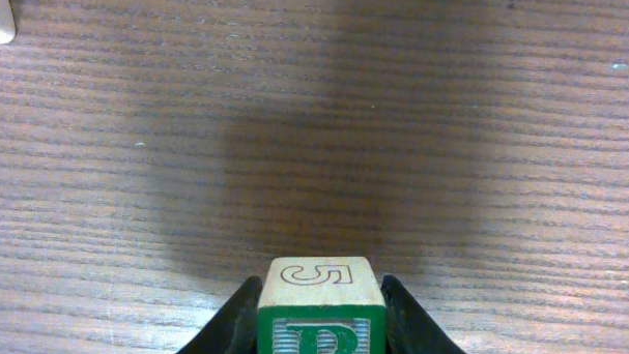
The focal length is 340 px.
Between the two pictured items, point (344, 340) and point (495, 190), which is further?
point (495, 190)

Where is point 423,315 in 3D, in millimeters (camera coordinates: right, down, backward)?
(23, 29, -71)

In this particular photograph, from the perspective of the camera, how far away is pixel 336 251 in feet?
0.347

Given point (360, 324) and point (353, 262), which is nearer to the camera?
point (360, 324)

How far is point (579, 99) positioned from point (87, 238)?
6.20 inches

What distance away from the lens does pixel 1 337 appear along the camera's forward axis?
0.108 meters

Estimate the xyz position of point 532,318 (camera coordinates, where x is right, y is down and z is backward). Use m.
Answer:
(0.072, 0.047, -0.110)

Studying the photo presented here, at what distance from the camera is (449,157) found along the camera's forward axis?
103 mm

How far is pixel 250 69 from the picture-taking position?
0.098 meters

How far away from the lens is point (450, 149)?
0.335 feet

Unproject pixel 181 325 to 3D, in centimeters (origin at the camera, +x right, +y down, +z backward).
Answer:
(-4.3, 4.8, -10.8)

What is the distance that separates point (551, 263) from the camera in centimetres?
10.8

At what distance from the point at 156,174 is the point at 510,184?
109mm

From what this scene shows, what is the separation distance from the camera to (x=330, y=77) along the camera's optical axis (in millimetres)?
99

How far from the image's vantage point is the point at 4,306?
0.107m

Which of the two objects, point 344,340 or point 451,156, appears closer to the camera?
point 344,340

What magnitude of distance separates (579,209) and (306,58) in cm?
9.8

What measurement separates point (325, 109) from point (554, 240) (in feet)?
0.277

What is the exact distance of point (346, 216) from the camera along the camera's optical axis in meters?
0.104

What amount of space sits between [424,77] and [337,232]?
54 millimetres
